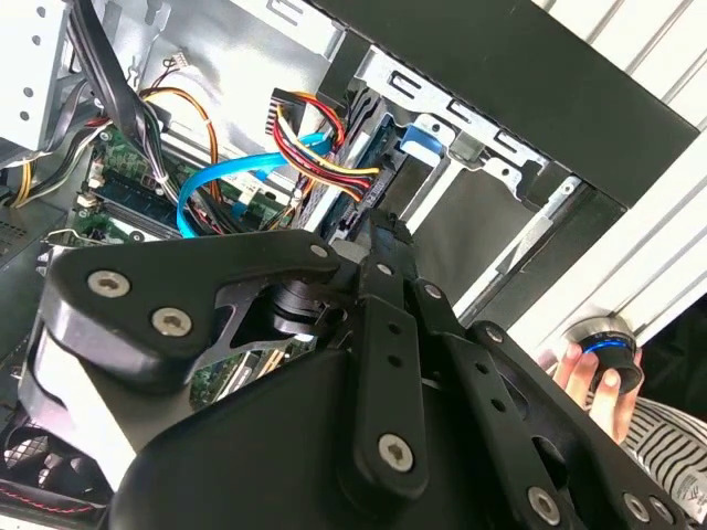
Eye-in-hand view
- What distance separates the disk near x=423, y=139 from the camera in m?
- I'd say 0.176 m.
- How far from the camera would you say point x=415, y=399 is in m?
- About 0.075 m from the camera.
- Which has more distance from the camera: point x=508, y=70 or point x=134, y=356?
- My answer is point x=508, y=70.
